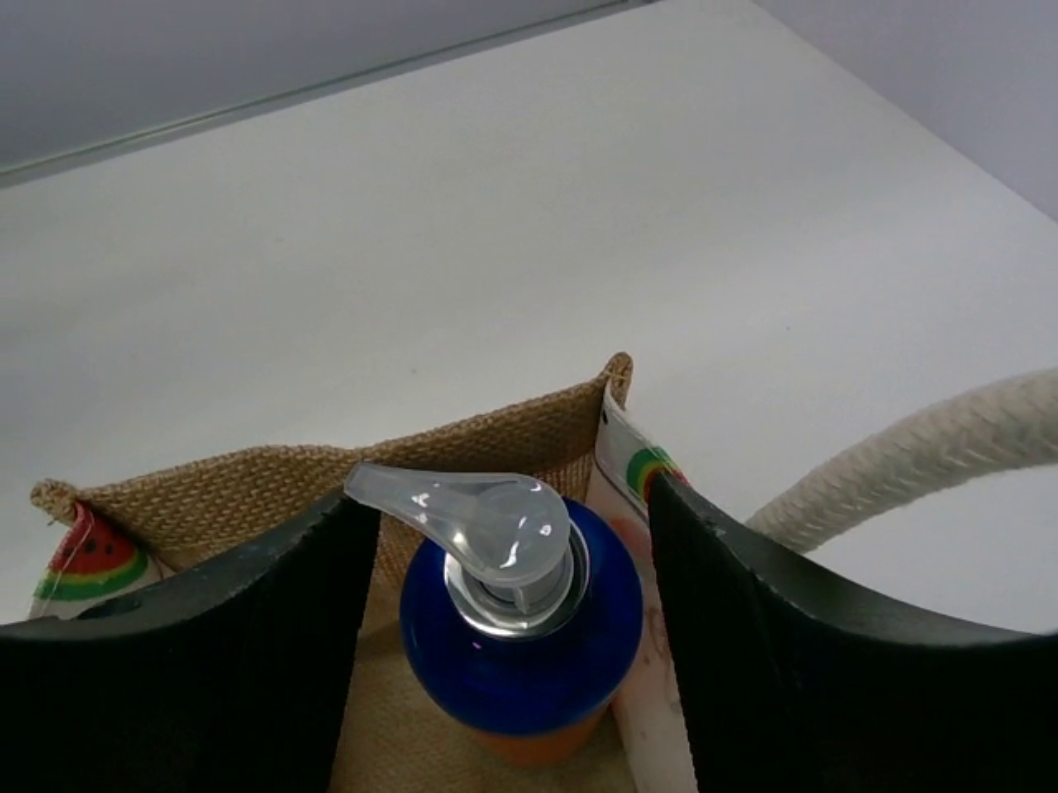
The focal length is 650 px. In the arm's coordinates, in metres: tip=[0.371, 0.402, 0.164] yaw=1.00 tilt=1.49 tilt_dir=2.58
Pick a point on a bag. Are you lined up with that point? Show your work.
Bag: pixel (480, 446)
Where the gripper would land if it went straight down: (515, 654)
Offset right in the image ≈ -0.008 m
Offset up in the image ≈ 0.013 m
Image right, in the arm's axes = (cos(yaw), sin(yaw)) = (cos(1.00), sin(1.00)) = (0.540, 0.841)
Image up, in the arm's axes = (-sin(yaw), cos(yaw)) = (-0.841, 0.540)
Move = offset right × image right + offset up × image up = -0.008 × (0.540, 0.841) + 0.013 × (-0.841, 0.540) = (-0.015, 0.000) m
New position = tip + move = (0.371, 0.402) + (-0.015, 0.000) = (0.356, 0.402) m
Distance to move = √((-0.015)² + 0.000²) = 0.015 m
Lined up (within 0.02 m)? 0.015 < 0.02, so yes
